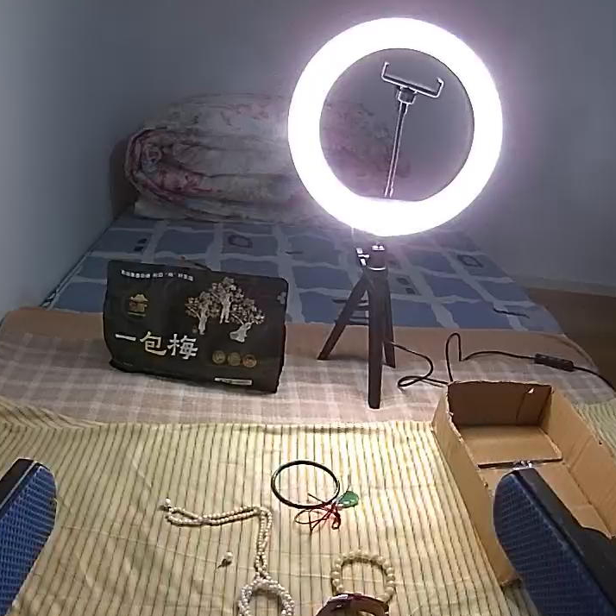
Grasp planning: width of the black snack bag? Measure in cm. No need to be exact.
14 cm.

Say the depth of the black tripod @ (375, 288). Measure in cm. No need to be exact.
67 cm.

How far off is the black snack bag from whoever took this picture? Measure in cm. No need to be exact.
67 cm.

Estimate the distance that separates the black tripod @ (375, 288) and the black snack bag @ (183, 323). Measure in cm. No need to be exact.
25 cm.

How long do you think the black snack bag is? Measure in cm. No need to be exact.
24 cm.

